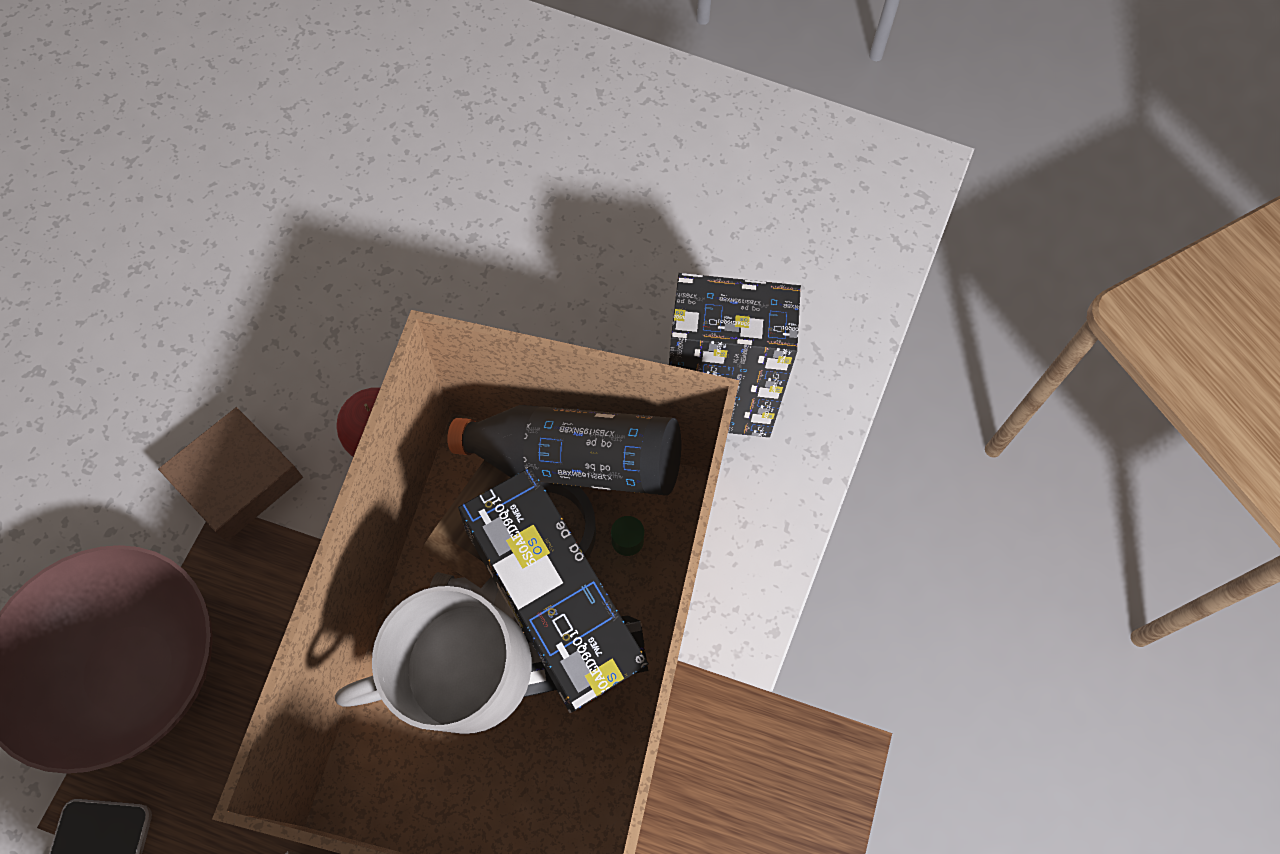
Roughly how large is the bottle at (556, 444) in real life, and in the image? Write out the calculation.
Actual size ≈ 19.2 cm
Opposite edges: (448, 433), (680, 457)
Apparent size = sqrt((680 - 448)^2 + (457 - 433)^2) = 233 px
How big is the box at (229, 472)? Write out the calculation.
Actual size ≈ 8.4 cm
Opposite edges: (191, 505), (269, 440)
Apparent size = sqrt((269 - 191)^2 + (505 - 440)^2) = 102 px
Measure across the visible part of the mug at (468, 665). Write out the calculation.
Actual size ≈ 10.7 cm
Opposite edges: (376, 639), (528, 683)
Apparent size = sqrt((528 - 376)^2 + (683 - 639)^2) = 158 px
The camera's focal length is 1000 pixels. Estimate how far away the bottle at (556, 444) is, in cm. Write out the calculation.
Depth = focal length * actual size / apparent size = 1000 * 19.2 / 233 = 82.4 cm
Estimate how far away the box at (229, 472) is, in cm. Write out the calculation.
Depth = focal length * actual size / apparent size = 1000 * 8.4 / 102 = 82.4 cm
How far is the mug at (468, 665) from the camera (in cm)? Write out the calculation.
Depth = focal length * actual size / apparent size = 1000 * 10.7 / 158 = 67.7 cm
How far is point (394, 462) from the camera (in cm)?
79.9
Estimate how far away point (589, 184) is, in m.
1.045
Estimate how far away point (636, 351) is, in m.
0.961
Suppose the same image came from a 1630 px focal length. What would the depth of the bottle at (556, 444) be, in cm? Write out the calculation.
Depth = focal length * actual size / apparent size = 1630 * 19.2 / 233 = 134.3 cm
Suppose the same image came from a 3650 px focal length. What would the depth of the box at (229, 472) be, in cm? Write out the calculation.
Depth = focal length * actual size / apparent size = 3650 * 8.4 / 102 = 300.6 cm
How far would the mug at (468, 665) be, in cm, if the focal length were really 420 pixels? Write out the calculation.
Depth = focal length * actual size / apparent size = 420 * 10.7 / 158 = 28.4 cm
